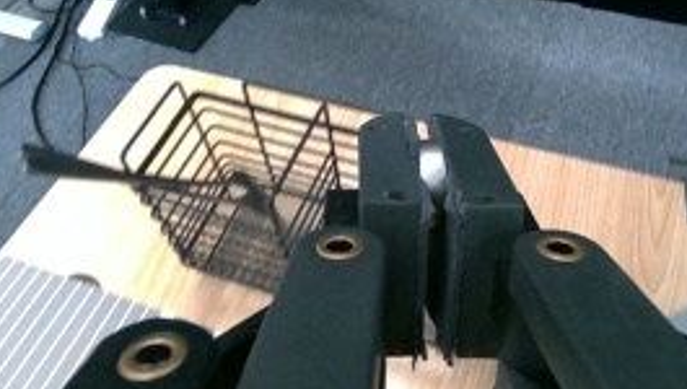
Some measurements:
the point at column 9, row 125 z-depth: 1.4 m
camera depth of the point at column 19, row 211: 1.3 m
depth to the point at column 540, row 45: 1.5 m
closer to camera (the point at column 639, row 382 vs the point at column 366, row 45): the point at column 639, row 382
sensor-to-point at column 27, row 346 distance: 0.4 m
